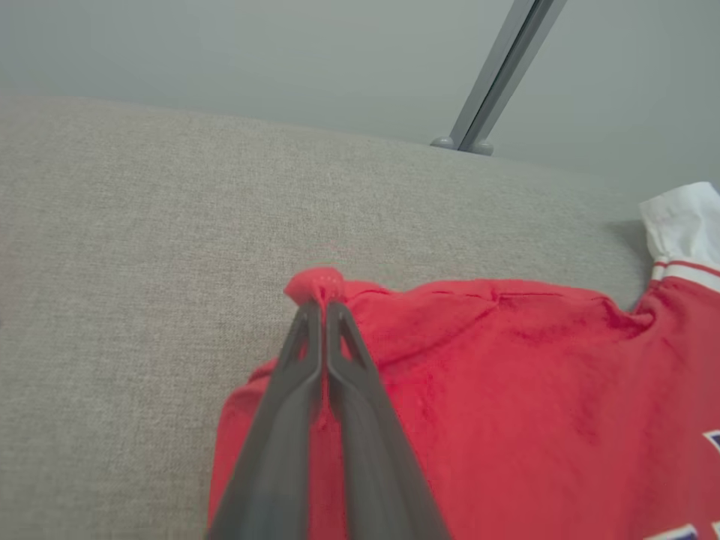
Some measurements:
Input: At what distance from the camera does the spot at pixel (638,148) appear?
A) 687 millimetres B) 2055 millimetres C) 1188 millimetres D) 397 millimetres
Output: A) 687 millimetres
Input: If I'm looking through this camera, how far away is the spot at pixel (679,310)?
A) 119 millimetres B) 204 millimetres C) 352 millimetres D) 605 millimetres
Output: B) 204 millimetres
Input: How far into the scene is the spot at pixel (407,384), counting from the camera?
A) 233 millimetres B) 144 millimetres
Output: B) 144 millimetres
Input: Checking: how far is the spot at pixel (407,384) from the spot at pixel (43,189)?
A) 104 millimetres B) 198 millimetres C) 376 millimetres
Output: B) 198 millimetres
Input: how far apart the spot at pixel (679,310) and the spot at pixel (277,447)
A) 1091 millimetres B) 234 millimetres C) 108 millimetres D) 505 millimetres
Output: B) 234 millimetres
